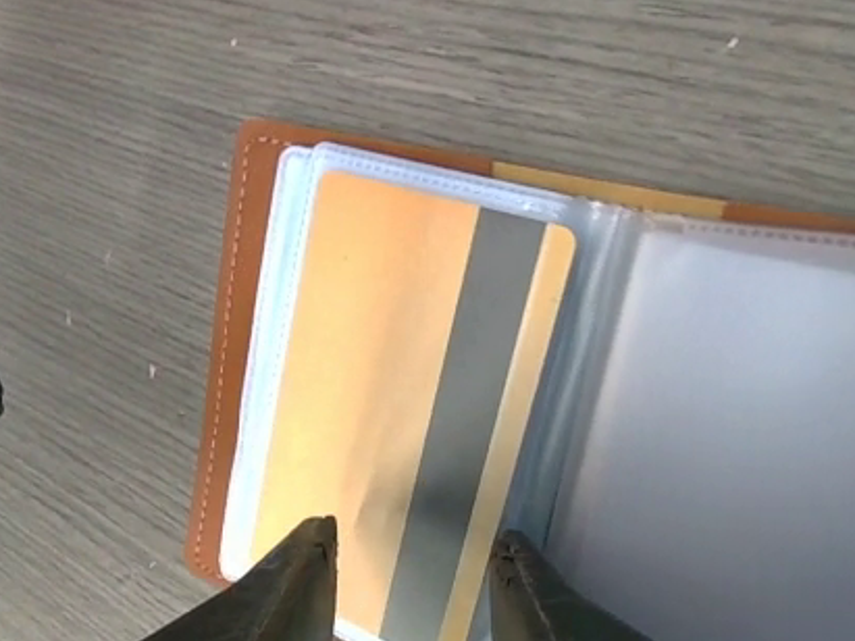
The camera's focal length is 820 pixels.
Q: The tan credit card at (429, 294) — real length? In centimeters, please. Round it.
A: 8 cm
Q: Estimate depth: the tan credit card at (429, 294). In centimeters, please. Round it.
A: 15 cm
